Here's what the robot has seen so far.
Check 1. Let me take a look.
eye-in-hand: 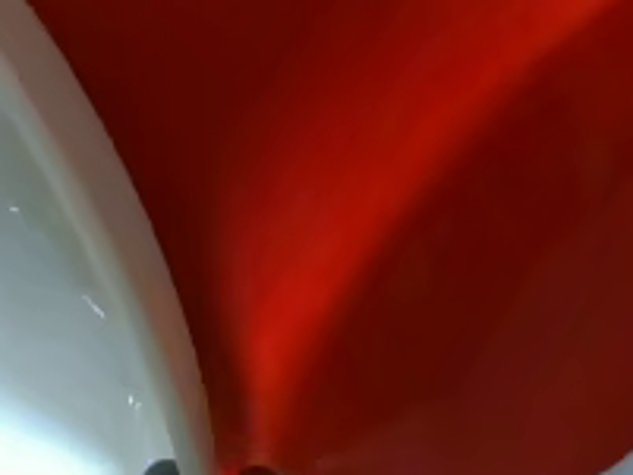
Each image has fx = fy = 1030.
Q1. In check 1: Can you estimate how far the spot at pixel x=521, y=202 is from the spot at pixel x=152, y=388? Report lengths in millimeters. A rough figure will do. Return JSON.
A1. {"result_mm": 37}

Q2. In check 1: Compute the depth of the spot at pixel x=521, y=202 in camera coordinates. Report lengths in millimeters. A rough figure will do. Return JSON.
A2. {"result_mm": 88}

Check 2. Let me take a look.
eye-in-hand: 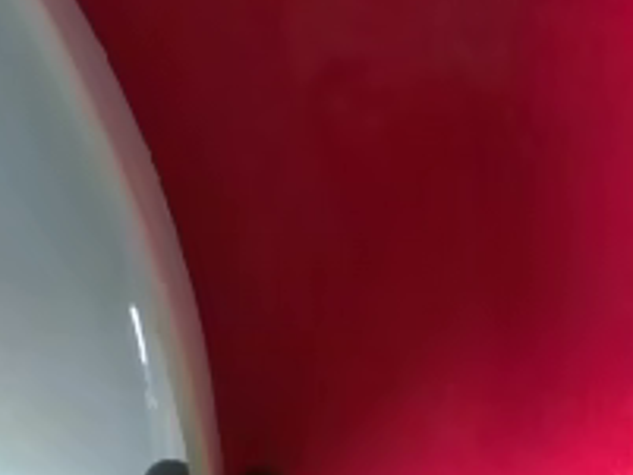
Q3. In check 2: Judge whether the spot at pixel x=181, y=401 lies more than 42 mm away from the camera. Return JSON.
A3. {"result": true}

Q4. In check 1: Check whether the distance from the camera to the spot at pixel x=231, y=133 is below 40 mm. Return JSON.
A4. {"result": false}

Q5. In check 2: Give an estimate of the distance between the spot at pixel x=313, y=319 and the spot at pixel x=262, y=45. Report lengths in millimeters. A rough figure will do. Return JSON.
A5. {"result_mm": 26}

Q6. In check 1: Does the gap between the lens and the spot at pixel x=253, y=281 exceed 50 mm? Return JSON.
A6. {"result": true}

